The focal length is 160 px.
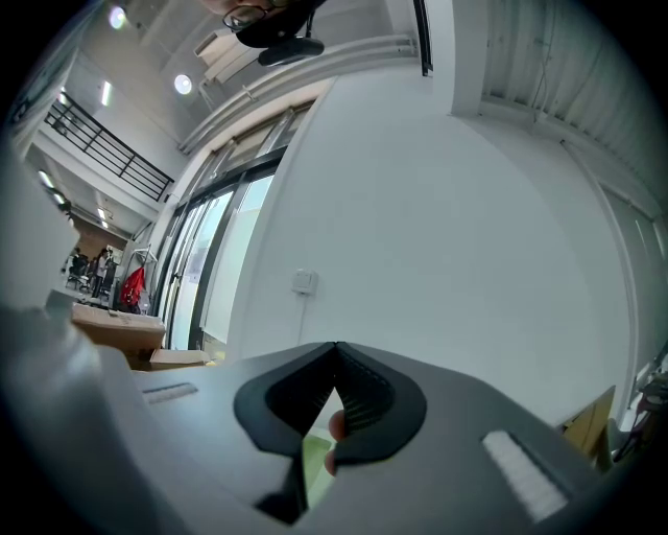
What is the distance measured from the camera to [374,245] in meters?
0.566

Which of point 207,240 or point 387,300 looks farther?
point 207,240

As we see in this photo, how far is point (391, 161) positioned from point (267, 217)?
0.687m

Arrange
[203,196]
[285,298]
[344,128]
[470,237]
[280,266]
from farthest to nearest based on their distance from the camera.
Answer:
[203,196] → [344,128] → [280,266] → [285,298] → [470,237]

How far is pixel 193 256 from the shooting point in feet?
5.376

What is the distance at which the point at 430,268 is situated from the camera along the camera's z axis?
476 millimetres

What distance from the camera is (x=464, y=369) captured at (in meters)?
0.344

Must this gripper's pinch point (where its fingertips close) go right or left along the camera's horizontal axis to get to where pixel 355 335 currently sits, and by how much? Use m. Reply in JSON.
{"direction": "right", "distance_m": 0.074}

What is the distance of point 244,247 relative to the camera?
50.84 inches

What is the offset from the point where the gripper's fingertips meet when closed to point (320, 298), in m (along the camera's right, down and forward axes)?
(-0.044, 0.072, 0.464)

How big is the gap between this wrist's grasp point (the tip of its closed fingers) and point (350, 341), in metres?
0.436

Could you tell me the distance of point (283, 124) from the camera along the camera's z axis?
6.847ft

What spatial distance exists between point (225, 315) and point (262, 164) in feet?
5.216

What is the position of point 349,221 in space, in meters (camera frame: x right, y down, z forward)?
(0.058, -0.176, 0.632)

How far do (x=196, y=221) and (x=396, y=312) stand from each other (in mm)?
2773

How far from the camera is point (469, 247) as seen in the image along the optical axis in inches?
17.60

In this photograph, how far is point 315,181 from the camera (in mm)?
775

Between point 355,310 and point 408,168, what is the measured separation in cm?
65.3

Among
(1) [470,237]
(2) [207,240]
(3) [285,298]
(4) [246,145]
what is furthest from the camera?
(4) [246,145]

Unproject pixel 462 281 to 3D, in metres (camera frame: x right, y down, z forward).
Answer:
(0.412, 0.056, 0.427)

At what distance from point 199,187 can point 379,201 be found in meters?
3.555

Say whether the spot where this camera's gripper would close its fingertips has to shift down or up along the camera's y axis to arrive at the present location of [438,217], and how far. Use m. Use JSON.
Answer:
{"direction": "up", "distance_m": 0.224}

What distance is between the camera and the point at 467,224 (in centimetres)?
46.9

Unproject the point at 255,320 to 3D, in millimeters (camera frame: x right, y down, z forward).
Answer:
(-350, 247, 633)

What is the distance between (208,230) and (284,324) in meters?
1.898

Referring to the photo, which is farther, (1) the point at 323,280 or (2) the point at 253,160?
(2) the point at 253,160

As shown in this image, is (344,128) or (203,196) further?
(203,196)
